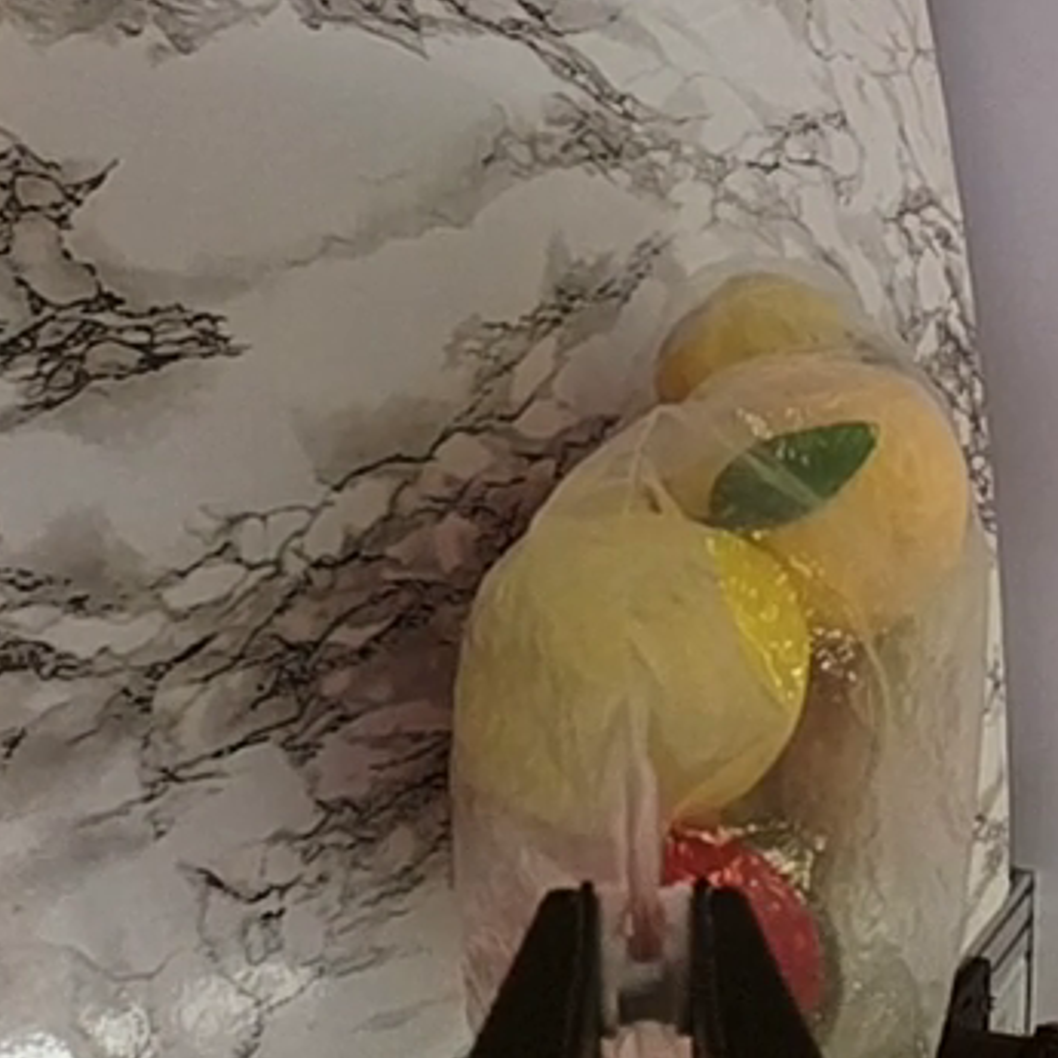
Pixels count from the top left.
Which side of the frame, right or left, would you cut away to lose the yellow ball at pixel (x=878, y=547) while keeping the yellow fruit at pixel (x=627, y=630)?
right
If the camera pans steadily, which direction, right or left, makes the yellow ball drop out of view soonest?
left
